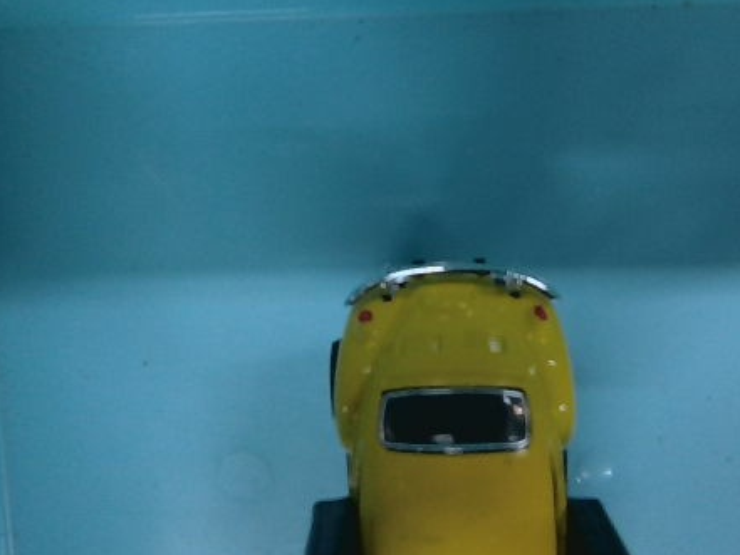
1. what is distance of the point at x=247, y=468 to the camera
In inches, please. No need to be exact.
That's 8 inches.
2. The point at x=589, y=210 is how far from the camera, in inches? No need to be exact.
That's 7 inches.
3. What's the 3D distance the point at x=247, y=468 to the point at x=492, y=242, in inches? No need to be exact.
Close to 3 inches.
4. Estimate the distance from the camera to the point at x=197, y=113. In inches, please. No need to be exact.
8 inches.
